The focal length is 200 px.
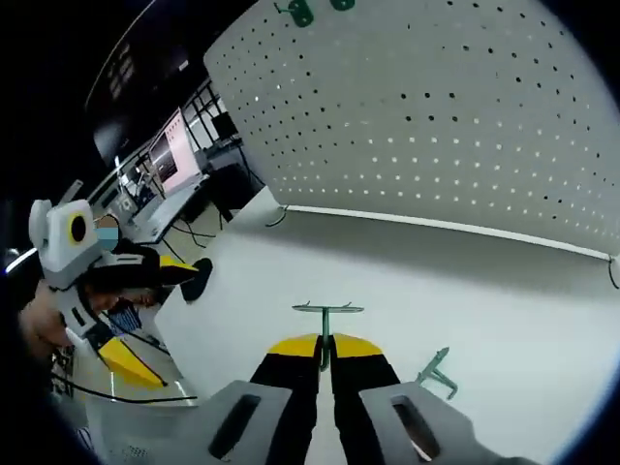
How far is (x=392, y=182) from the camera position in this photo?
253 millimetres

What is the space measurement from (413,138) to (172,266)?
296mm

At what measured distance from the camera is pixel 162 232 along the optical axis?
1.315ft

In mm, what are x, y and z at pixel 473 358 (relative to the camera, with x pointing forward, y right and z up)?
(129, 144, -115)

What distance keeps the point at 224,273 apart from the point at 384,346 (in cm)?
30.7

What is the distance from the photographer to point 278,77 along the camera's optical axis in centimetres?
20.5

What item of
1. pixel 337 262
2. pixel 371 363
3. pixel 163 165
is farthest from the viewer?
pixel 163 165

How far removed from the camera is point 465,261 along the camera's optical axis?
0.21 m

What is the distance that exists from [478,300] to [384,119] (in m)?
0.23

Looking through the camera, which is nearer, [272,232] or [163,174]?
[272,232]

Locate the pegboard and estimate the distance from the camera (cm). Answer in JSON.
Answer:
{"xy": [455, 126], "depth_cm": 15.4}

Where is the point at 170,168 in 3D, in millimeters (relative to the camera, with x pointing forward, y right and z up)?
(553, -546, 251)

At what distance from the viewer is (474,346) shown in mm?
138

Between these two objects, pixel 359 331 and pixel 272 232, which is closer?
pixel 359 331

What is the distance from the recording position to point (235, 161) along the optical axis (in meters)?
2.24

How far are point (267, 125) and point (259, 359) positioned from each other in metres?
0.34

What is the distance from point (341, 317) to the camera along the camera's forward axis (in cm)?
22.0

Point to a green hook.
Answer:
[326, 320]

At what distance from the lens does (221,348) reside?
23.5cm
